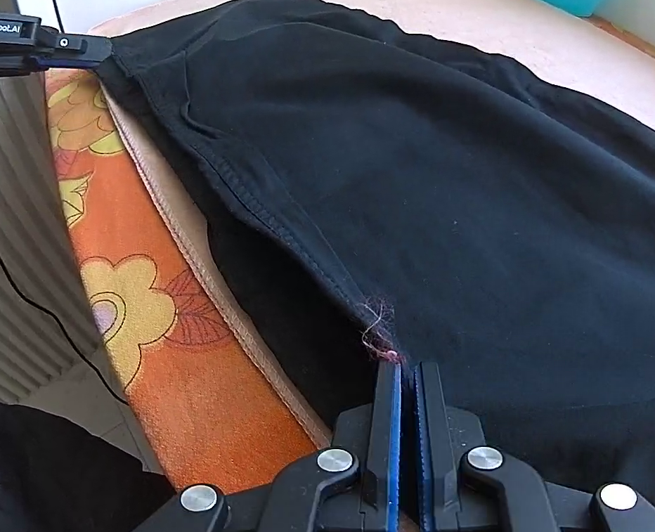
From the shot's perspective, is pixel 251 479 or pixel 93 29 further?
pixel 93 29

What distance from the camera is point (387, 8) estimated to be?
366mm

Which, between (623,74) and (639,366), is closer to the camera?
(639,366)

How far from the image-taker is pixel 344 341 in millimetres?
145

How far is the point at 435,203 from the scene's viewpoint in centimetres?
18.5

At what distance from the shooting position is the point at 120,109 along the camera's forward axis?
0.860ft

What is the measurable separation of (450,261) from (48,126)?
30.4 centimetres

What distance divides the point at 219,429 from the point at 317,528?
0.086 meters

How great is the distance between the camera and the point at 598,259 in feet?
0.528

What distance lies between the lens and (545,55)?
0.310 metres

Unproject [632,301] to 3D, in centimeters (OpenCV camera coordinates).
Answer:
(12.4, 1.5, 14.6)

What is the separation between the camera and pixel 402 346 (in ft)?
0.466

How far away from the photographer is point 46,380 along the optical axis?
89.2 cm

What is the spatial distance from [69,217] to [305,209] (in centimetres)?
13.6

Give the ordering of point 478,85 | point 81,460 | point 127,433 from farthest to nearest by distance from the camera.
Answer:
point 127,433 > point 81,460 > point 478,85

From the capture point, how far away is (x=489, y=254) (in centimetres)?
16.6

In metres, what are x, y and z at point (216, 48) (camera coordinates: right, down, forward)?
(-0.085, -0.154, 0.276)

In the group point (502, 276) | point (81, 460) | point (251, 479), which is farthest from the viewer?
point (81, 460)

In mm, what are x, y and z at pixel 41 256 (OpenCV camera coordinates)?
(-560, -16, 703)

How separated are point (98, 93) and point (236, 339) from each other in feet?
0.850

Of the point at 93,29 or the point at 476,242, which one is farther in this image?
the point at 93,29

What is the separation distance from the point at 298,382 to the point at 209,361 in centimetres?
3.6

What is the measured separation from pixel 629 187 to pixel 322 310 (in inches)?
6.46
